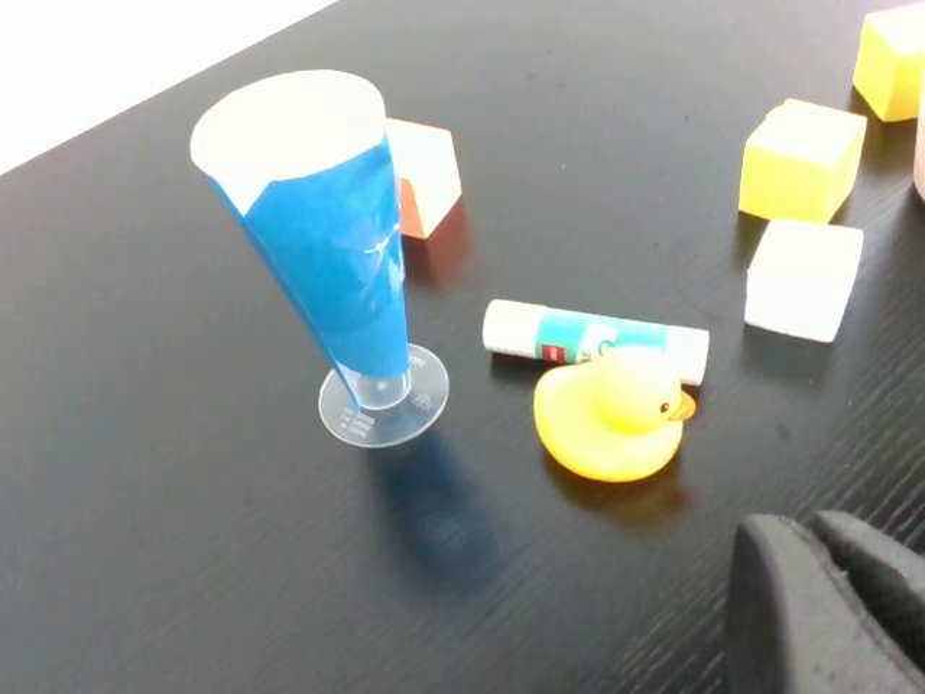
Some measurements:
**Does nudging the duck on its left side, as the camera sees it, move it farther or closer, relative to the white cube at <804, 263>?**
Closer.

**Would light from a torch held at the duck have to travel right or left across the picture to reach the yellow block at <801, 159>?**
Right.

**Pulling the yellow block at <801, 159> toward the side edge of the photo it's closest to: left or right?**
Right.

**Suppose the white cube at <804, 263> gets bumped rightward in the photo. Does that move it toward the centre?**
No.

